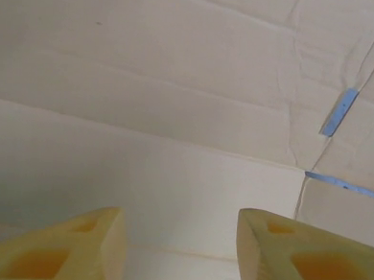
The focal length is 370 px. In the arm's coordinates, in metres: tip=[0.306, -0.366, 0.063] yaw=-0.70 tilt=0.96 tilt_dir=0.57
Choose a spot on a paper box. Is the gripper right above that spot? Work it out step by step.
Paper box: at (157, 44)
Spot straight below the gripper: (130, 236)
Gap right in the image ≈ -0.006 m, after correcting for the viewing angle (in raw pixels, the point is right of the landing spot)
Gap up in the image ≈ 0.054 m
Image right, in the arm's axes = (cos(yaw), sin(yaw)) = (cos(-0.70), sin(-0.70)) = (0.765, -0.644)
Image up, in the arm's axes = (-sin(yaw), cos(yaw)) = (0.644, 0.765)
Move = gap right · image right + gap up · image up = -0.006 · (0.765, -0.644) + 0.054 · (0.644, 0.765) = (0.030, 0.045) m
Target = tip + move = (0.306, -0.366) + (0.030, 0.045) = (0.336, -0.321) m
Distance to move = √(0.030² + 0.045²) = 0.054 m
Lined up (within 0.02 m)? 0.054 ≥ 0.02, so no
